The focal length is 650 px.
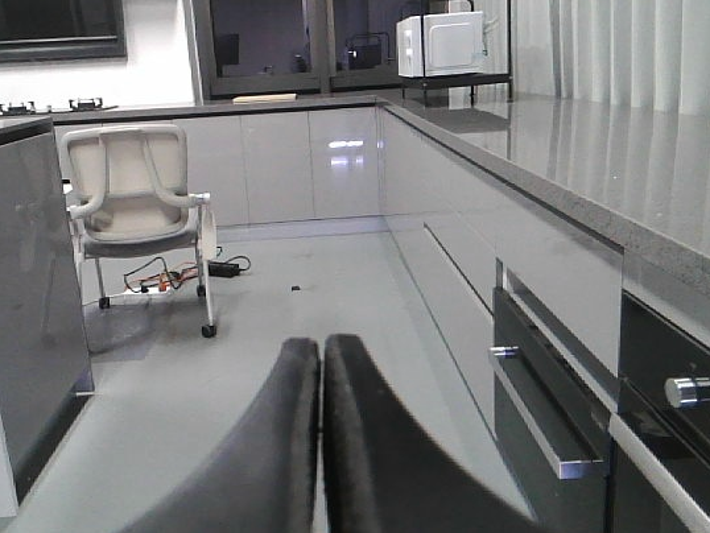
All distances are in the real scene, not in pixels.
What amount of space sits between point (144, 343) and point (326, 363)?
2611 millimetres

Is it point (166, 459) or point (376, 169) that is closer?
point (166, 459)

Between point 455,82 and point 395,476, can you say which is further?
point 455,82

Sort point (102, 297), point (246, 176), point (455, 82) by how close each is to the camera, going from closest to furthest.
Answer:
point (455, 82) → point (102, 297) → point (246, 176)

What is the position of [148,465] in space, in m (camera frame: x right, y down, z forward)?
(-0.554, 0.531, 1.770)

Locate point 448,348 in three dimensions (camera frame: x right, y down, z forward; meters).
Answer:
(0.328, 0.290, 2.357)

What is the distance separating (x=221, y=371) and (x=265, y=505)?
2.302 metres

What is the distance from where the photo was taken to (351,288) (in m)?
3.067

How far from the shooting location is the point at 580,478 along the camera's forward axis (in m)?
1.105

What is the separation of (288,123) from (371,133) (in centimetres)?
49.2

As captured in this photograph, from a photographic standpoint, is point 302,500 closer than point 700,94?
Yes

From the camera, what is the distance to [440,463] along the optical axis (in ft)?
0.265

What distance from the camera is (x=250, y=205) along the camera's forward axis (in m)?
3.917

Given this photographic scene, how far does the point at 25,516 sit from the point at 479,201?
132.7 centimetres

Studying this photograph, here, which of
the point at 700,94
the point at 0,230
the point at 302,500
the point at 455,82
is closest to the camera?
the point at 302,500

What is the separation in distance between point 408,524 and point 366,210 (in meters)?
3.925

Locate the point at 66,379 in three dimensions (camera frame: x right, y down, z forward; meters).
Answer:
(-0.884, 0.346, 1.996)

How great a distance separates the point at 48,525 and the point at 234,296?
159.6 centimetres

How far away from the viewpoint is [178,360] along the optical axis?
240.1cm

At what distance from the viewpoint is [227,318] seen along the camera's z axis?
2786 mm

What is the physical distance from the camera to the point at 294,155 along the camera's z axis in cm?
382.7

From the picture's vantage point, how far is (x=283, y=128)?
376.9 cm

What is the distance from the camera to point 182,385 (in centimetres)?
220.7
